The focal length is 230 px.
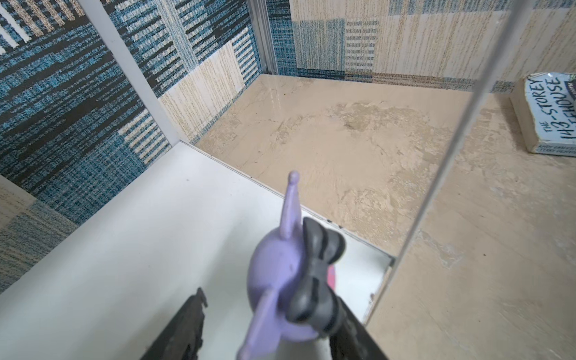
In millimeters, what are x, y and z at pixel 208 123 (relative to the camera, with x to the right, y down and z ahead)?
(-188, -125, 522)

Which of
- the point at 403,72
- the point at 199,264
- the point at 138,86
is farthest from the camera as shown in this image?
the point at 403,72

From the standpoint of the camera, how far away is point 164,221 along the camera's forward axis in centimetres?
15.9

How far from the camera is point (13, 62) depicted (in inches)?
9.68

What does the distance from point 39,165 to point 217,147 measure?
0.268 meters

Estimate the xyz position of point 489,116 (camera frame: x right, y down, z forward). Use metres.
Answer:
(0.317, -0.095, 0.398)

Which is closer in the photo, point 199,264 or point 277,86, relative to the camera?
point 199,264

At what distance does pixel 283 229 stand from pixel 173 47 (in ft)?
1.560

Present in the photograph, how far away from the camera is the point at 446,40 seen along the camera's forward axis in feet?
1.486

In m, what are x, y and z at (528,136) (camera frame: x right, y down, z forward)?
(0.329, -0.057, 0.352)

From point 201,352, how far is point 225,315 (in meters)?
0.018

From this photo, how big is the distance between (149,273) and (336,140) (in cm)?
35.2

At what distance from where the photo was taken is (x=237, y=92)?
58.9 centimetres

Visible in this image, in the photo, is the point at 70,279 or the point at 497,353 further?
the point at 497,353

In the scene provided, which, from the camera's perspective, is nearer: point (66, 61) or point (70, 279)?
point (70, 279)

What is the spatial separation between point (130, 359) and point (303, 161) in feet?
1.082

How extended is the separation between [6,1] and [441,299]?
1.867 feet

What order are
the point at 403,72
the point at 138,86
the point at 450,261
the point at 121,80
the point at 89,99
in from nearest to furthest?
the point at 138,86 → the point at 450,261 → the point at 89,99 → the point at 121,80 → the point at 403,72

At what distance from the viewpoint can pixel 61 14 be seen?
0.893 feet

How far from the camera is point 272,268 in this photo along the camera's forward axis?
73mm

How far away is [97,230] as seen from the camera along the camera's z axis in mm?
162

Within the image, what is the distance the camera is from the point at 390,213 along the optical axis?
32.1cm

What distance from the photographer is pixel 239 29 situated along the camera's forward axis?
1.789 ft
